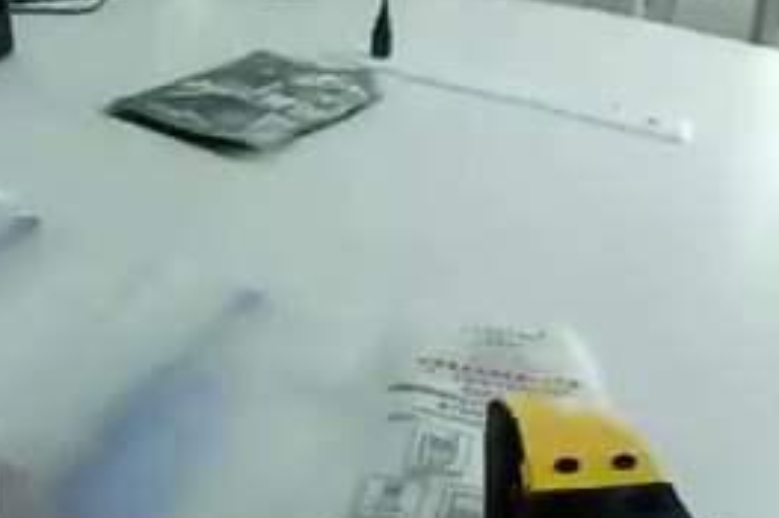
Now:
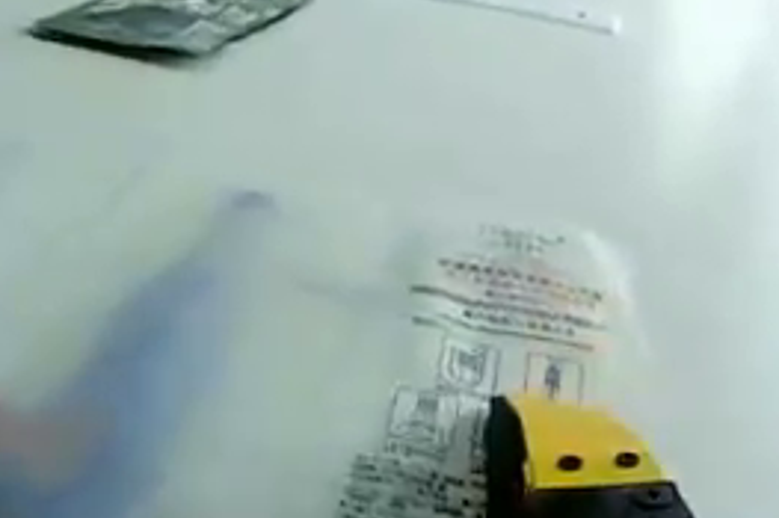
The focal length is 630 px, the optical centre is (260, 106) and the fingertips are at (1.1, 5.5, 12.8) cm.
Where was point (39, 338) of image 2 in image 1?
[53, 407]
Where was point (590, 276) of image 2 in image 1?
[569, 368]
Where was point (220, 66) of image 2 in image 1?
[283, 161]
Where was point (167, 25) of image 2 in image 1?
[239, 116]
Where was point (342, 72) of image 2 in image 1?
[392, 172]
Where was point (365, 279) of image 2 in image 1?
[344, 378]
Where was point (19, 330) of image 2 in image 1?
[39, 395]
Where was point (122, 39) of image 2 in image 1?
[194, 128]
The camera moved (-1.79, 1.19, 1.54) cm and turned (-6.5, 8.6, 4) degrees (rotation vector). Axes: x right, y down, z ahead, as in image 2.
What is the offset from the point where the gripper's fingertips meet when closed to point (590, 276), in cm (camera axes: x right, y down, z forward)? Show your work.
In image 1: (569, 368)
Lens distortion: too large to triangulate
Depth ~ 16.2 cm
Right of the camera ~ 9.7 cm
Down from the camera ~ 5.0 cm
Offset = (right, down, depth) - fingertips = (9.7, 5.0, 16.2) - (1.1, 5.5, 12.8) = (8.6, -0.5, 3.4) cm
Between the fingers? no
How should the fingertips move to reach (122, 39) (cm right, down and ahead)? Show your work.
In image 1: (194, 128)
Lens distortion: small
Without the rotation = (194, 128) rotated by (6.5, -8.6, -4) degrees = (95, 64)
Parallax in x = 95 - 122 = -27 px
Pixels from centre = 95 - 260 = -165 px
Depth = (focal length * move right - pixels from centre * move ahead) / parallax = (630 * (-1.79) - (-165) * 1.54) / (-27) = (-1127.7 - (-254.1)) / (-27) = -873.6 / (-27) = 32.4 cm
Right of the camera = (x - centre x) * depth / focal length = (122 - 260) * 32.4 / 630 = -7.1 cm
Down from the camera = (y - centre y) * depth / focal length = (39 - 106) * 32.4 / 630 = -3.4 cm
Offset = (right, down, depth) - fingertips = (-7.1, -3.4, 32.4) - (1.1, 5.5, 12.8) = (-8.2, -8.9, 19.6) cm
Between the fingers? no
